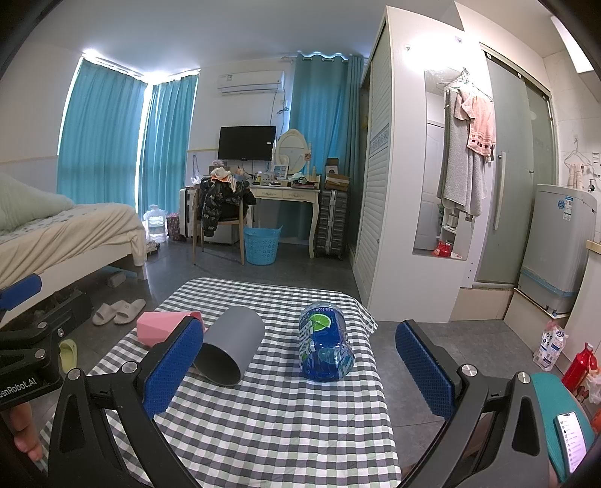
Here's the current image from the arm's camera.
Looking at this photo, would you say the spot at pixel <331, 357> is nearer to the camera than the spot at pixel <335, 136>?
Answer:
yes
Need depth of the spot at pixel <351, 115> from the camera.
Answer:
The depth is 7.6 feet.
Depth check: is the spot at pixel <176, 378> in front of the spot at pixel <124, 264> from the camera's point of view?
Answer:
yes
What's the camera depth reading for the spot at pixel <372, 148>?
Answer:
About 5.5 feet from the camera.
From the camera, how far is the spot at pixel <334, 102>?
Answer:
7.6 feet or so.
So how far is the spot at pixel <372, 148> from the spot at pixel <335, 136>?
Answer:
Straight line: 3.2 feet.
